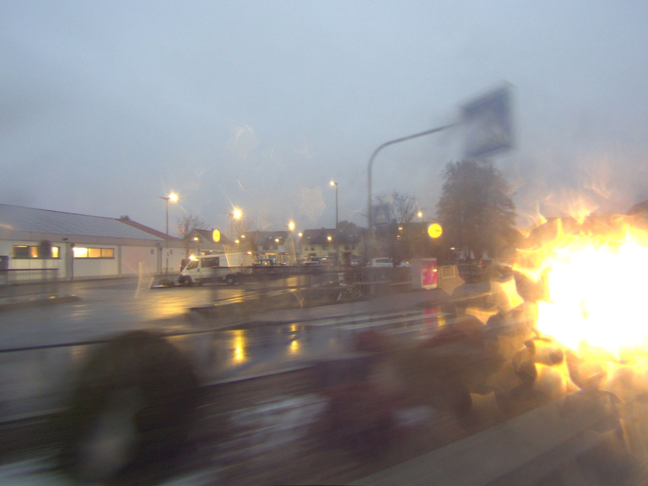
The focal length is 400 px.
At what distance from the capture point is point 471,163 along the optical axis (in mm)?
5265

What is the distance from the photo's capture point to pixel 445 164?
552 centimetres

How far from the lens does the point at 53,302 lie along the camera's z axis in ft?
45.7

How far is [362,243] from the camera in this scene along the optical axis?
50.5ft

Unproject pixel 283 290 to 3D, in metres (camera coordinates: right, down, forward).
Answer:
(-1.56, 1.75, 15.25)

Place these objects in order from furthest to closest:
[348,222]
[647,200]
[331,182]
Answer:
1. [647,200]
2. [331,182]
3. [348,222]

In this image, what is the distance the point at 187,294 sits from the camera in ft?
55.0

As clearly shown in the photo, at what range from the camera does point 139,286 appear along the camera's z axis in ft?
142

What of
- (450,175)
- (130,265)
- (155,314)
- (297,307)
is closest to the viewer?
(450,175)

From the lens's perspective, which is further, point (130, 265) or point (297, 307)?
point (130, 265)

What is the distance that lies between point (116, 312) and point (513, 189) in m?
10.1

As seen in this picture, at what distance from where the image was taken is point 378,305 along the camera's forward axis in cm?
1269

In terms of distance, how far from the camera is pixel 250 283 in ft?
41.6

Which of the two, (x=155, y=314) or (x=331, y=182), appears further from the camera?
(x=331, y=182)

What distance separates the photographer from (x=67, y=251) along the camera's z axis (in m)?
34.6

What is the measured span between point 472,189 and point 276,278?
33.9ft

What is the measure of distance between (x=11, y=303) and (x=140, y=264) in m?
32.4

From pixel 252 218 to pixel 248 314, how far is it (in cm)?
3152

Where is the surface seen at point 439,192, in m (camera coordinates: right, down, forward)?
(1.60, -0.68, 5.56)

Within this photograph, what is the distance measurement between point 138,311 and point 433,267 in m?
13.8

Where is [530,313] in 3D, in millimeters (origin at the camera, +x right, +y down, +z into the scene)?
(4849, 1596, 9419)

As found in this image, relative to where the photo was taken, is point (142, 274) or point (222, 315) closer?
point (222, 315)

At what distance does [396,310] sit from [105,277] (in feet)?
117
